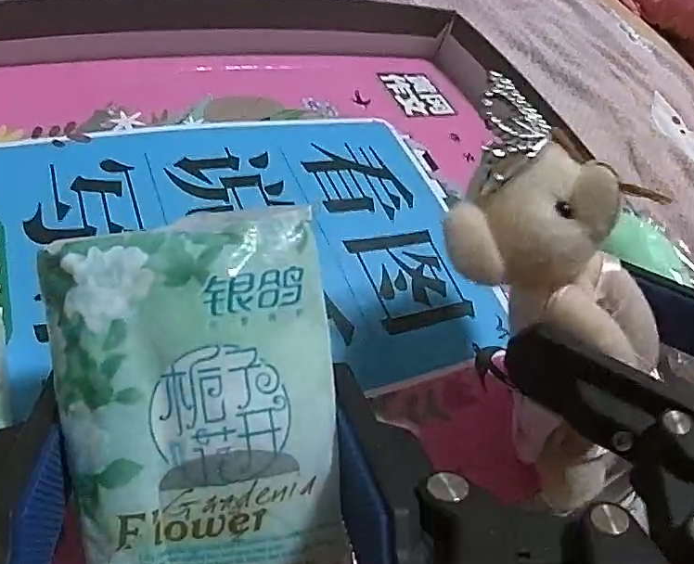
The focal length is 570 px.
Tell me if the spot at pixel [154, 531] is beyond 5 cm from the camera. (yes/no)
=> Yes
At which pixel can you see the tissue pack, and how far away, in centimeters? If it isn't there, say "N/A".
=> [198, 417], 9.1 cm
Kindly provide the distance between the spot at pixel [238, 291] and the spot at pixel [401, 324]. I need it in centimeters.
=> 9.2
